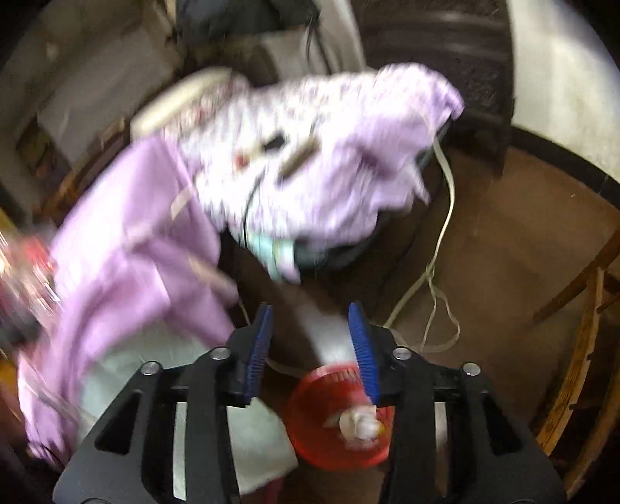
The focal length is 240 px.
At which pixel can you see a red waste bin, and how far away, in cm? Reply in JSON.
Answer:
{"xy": [329, 438], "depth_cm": 37.8}

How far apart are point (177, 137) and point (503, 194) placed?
5.153 ft

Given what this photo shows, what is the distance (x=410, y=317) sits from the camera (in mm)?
551

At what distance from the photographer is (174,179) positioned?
51.6cm

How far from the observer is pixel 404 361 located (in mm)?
77

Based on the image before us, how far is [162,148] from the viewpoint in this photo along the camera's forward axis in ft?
1.814

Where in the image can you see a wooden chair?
(581, 349)

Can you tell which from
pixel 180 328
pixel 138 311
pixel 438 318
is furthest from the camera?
pixel 438 318

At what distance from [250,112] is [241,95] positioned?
36.2 cm

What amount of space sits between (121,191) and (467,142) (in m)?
1.115

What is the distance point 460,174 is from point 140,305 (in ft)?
3.179

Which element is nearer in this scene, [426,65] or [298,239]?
[298,239]

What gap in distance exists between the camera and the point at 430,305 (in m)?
0.548

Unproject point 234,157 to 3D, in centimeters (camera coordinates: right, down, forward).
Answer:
(-21.1, -24.7, 59.7)

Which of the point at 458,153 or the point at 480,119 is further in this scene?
the point at 458,153

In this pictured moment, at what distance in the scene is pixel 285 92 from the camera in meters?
0.885

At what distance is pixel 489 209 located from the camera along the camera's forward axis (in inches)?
24.25

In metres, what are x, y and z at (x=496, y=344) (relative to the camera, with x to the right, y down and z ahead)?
(0.460, 0.241, 0.418)

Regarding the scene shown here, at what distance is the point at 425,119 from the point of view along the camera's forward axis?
0.441 metres

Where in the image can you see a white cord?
[450, 205]
